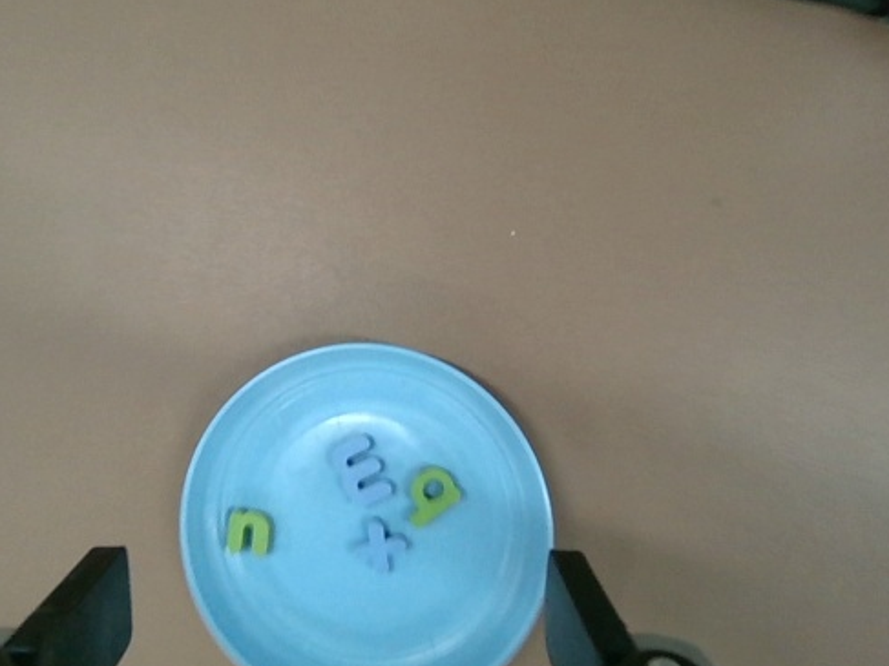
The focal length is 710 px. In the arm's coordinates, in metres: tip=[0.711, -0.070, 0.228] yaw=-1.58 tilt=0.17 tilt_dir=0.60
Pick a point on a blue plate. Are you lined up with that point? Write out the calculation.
Blue plate: pixel (376, 652)
Going straight down, the gripper lands at: (405, 455)
Error right in the picture ≈ -0.018 m
Error up in the picture ≈ -0.109 m
Picture right, in the arm's axes = (cos(yaw), sin(yaw)) = (cos(-1.58), sin(-1.58)) = (-0.009, -1.000)
Picture up, in the arm's axes = (-sin(yaw), cos(yaw)) = (1.000, -0.009)
Move = error right × picture right + error up × picture up = -0.018 × (-0.009, -1.000) + (-0.109) × (1.000, -0.009) = (-0.109, 0.019) m
Target = tip + move = (0.711, -0.070) + (-0.109, 0.019) = (0.602, -0.051) m
Distance to move = √((-0.109)² + 0.019²) = 0.111 m
Lined up (within 0.02 m)? 0.111 ≥ 0.02, so no
